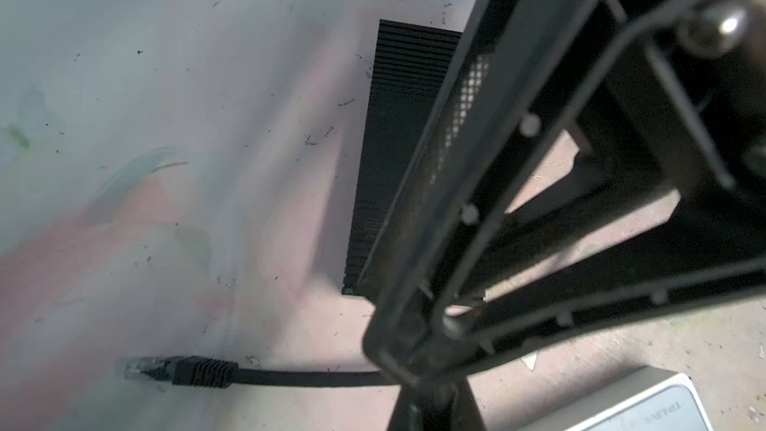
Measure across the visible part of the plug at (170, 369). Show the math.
Actual size ≈ 5.0 cm
Edges: (126, 366), (233, 374)
Apparent size = √((233 − 126)² + (374 − 366)²) = 107 px
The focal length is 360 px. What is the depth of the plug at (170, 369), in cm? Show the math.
Distance = focal length × actual size / apparent size = 360 × 5.0 / 107 = 16.8 cm
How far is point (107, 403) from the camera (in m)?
0.162
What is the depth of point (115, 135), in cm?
19.5
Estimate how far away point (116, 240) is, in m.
0.181
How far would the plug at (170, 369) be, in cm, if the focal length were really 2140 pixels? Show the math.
Distance = focal length × actual size / apparent size = 2140 × 5.0 / 107 = 100.0 cm
